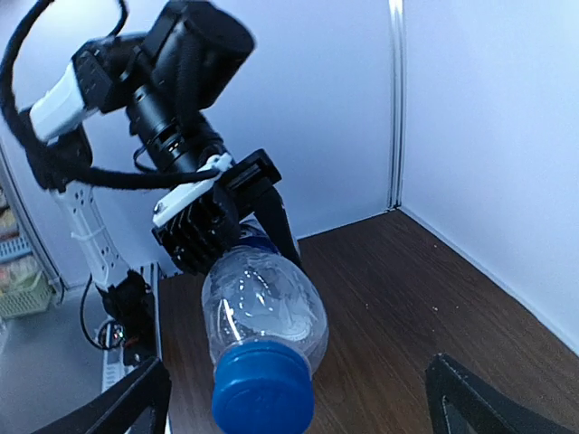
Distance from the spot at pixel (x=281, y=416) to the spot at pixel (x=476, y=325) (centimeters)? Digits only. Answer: 55.3
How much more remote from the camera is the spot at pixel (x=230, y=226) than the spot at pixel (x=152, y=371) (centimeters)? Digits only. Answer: 5.7
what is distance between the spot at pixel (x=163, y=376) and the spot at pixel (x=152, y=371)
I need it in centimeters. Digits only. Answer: 0.9
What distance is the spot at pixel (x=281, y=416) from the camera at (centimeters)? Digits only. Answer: 7.3
